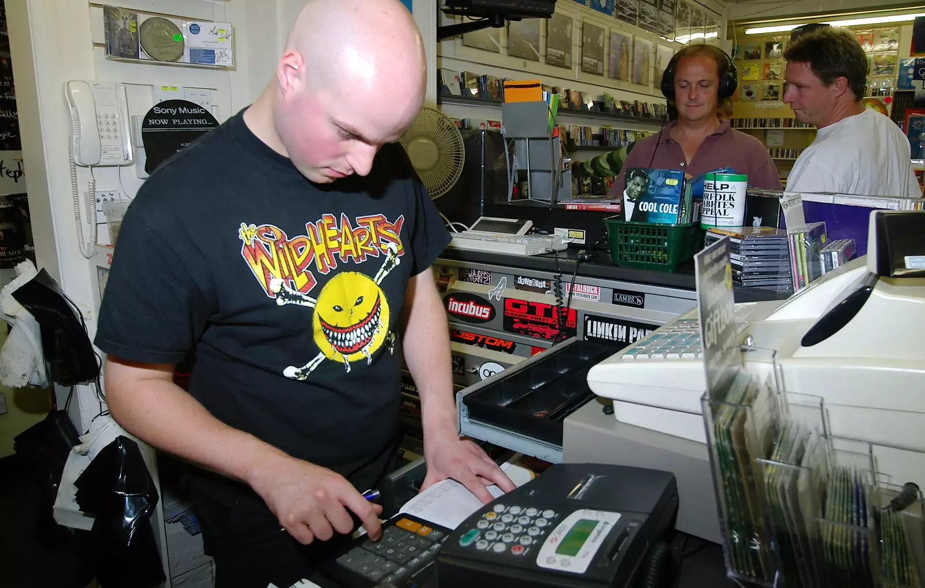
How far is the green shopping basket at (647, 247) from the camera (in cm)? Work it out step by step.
Edge pixels: (606, 228), (702, 236)
Real size ≈ 23.2 cm
Apparent size = √((702 − 606)² + (236 − 228)²) = 96 px
Focal length ≈ 610 px
Distance from the camera = focal length × real size ÷ apparent size = 610 × 23.2 ÷ 96 = 147.4 cm
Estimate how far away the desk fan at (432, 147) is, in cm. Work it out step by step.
Edge pixels: (417, 115), (457, 182)
Real size ≈ 26.8 cm
Apparent size = √((457 − 417)² + (182 − 115)²) = 78 px
Distance from the camera = focal length × real size ÷ apparent size = 610 × 26.8 ÷ 78 = 209.6 cm
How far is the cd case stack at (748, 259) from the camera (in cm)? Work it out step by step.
Edge pixels: (704, 245), (788, 245)
Real size ≈ 17.9 cm
Apparent size = 788 − 704 = 84 px
Distance from the camera = focal length × real size ÷ apparent size = 610 × 17.9 ÷ 84 = 130.0 cm
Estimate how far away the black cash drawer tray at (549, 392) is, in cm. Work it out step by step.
Edge pixels: (460, 428), (619, 347)
Real size ≈ 32.6 cm
Apparent size = √((619 − 460)² + (428 − 347)²) = 178 px
Distance from the camera = focal length × real size ÷ apparent size = 610 × 32.6 ÷ 178 = 111.7 cm
